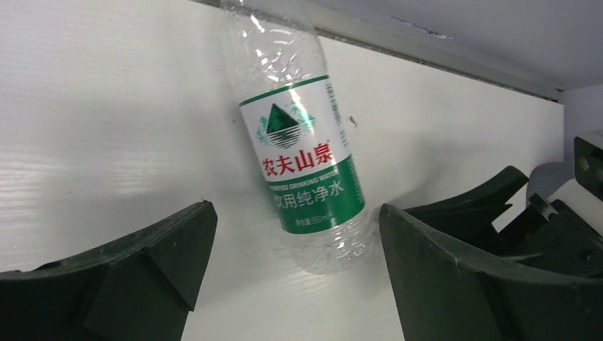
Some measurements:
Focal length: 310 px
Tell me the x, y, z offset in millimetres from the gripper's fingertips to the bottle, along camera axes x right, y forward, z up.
(-14, 32, 90)
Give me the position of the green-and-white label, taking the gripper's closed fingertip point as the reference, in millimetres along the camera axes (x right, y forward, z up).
(-2, 32, 46)
